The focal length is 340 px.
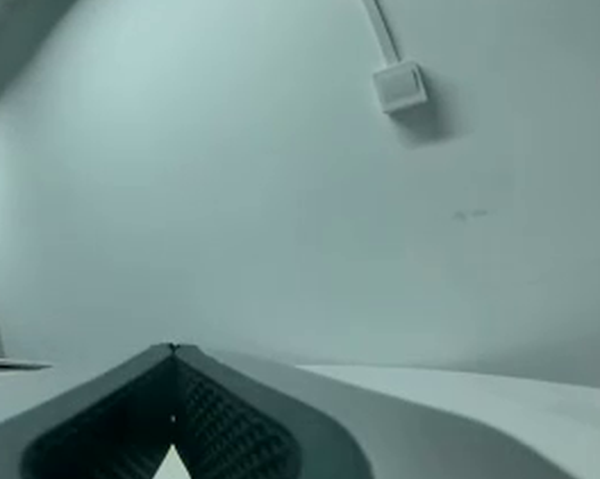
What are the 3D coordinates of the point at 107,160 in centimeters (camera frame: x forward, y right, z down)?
(108.9, -68.4, -28.2)

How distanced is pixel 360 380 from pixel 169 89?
92.3cm

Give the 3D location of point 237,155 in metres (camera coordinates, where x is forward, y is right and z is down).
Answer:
(0.868, -0.155, -0.217)

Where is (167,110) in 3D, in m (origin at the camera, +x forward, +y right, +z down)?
(0.928, -0.384, -0.388)

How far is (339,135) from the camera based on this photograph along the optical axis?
754 mm

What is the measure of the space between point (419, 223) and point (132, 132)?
893 mm

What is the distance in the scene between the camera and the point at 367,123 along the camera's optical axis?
0.726m

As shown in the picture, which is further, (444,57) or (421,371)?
(421,371)

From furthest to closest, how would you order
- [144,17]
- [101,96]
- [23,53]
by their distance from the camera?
[23,53]
[101,96]
[144,17]

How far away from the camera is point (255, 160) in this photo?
33.45 inches

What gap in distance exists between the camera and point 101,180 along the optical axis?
113.0 cm

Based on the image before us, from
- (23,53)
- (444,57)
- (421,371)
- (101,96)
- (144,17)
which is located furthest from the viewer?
(23,53)

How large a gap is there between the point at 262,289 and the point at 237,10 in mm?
739

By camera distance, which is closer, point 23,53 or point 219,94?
point 219,94

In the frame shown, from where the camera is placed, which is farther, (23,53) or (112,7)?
(23,53)

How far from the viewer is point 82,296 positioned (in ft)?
4.397

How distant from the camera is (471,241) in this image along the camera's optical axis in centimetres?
70.0

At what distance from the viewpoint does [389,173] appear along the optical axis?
2.405 feet

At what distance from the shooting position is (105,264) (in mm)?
1214

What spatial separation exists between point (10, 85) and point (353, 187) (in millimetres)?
1954

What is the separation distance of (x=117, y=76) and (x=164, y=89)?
0.260 m

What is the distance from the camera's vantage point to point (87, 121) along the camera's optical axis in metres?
1.100

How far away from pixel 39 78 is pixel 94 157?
63.4cm
